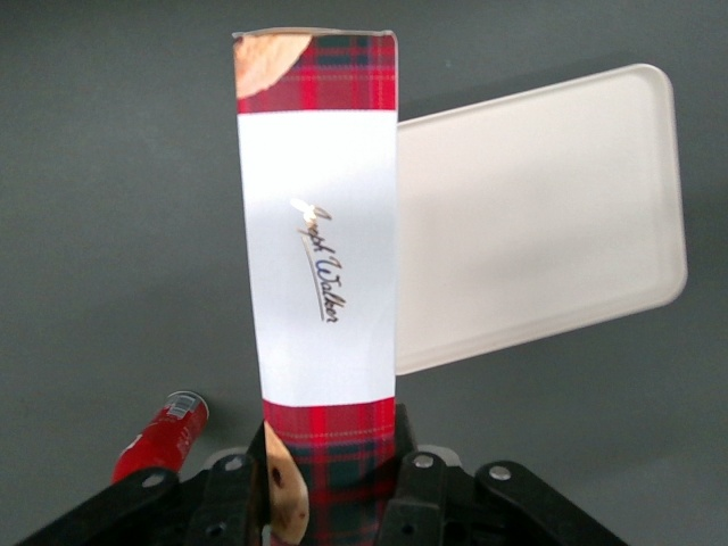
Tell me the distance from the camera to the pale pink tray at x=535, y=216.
0.492m
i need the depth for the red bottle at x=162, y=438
0.401m
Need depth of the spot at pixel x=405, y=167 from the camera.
0.467m
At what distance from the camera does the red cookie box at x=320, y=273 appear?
0.110m
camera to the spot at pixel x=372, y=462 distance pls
0.117m
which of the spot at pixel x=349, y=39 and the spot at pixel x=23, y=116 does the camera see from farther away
The spot at pixel x=23, y=116
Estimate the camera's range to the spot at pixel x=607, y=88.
0.472m
